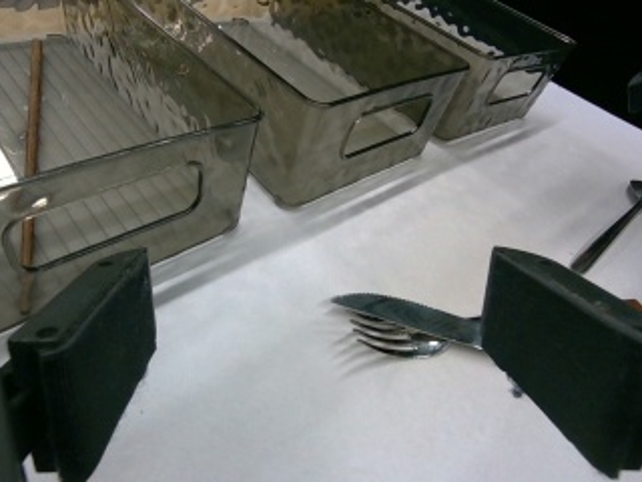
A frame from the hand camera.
Prompt: How far is the knife blade at <406, 318> from where the picture was taken? No need to be exact.
Response: 0.23 m

Prompt: How far back from the lens is the fork tines at <386, 340>? No need to be exact.
Response: 0.23 m

Prompt: depth from camera for pixel <253, 39>
No need to be exact.
Response: 0.43 m

Prompt: Tell which is farther away: pixel <532, 302> or pixel <1, 103>.
Response: pixel <1, 103>

Prompt: How far from the camera would you say pixel <450, 274> is? No need to be exact.
Response: 0.28 m

